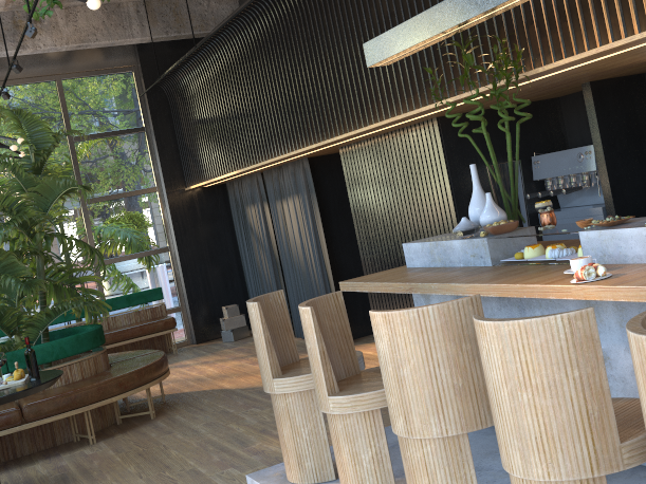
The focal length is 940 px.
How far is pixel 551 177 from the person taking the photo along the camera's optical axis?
7.25 m

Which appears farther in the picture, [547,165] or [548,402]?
[547,165]

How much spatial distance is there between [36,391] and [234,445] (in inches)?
53.1

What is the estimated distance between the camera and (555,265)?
14.1 feet

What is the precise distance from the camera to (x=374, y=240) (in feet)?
29.2

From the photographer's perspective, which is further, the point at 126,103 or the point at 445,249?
the point at 126,103

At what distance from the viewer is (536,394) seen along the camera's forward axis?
8.84 feet

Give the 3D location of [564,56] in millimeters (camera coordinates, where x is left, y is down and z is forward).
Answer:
(-1312, -1016, 4981)

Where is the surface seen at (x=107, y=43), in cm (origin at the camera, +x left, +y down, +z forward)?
(266, -247, 1201)

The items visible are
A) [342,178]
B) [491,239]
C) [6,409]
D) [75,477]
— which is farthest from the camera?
[342,178]

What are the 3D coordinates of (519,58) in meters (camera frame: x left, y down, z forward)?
(-1.09, -1.02, 5.11)

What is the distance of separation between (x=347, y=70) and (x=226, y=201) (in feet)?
19.1

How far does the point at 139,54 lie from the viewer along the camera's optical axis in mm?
12680

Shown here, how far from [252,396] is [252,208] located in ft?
13.0

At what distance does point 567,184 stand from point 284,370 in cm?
319

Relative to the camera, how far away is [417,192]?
7899 millimetres

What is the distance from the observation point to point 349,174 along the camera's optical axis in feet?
30.0

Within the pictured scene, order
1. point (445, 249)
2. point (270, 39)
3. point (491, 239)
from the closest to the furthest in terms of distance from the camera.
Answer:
point (491, 239) → point (445, 249) → point (270, 39)

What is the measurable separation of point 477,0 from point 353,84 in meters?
3.04

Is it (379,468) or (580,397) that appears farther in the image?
(379,468)

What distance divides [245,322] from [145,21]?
4.02 metres

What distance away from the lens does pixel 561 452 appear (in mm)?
2681

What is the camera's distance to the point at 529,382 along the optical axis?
2.71 metres
